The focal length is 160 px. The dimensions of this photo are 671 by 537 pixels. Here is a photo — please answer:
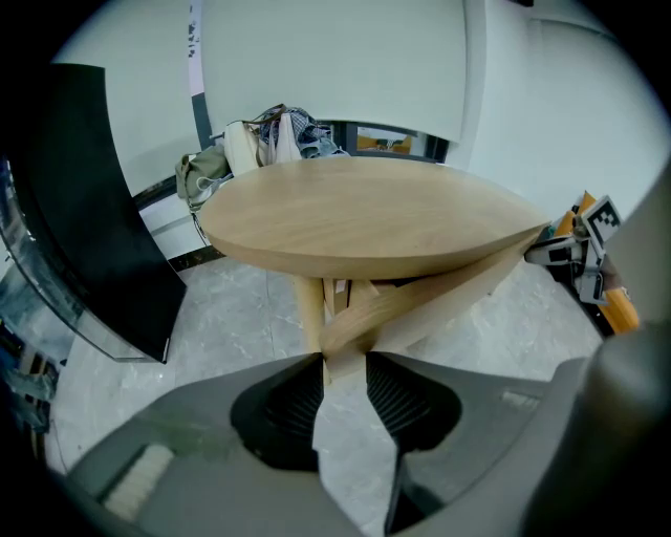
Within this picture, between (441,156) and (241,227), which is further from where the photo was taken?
(441,156)

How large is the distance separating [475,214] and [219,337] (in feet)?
2.378

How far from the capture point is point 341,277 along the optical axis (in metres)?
0.080

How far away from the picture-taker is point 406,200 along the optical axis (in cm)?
12.8

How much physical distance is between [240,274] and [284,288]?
267mm

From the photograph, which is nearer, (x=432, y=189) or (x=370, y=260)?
(x=370, y=260)

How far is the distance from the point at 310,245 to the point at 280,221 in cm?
5.2

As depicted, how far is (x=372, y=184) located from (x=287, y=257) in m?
0.129

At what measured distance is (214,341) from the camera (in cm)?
45.5

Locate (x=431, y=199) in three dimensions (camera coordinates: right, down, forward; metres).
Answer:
(0.090, -0.069, 0.133)

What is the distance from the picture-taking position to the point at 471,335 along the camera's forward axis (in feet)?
1.522

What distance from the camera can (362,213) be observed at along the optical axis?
117mm

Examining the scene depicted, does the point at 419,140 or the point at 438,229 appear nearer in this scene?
the point at 438,229

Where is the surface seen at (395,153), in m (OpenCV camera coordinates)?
(0.436, -0.894, 1.002)

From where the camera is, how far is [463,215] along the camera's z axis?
0.120m

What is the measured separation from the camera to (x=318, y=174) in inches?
7.38

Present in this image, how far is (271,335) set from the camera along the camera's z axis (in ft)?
1.611
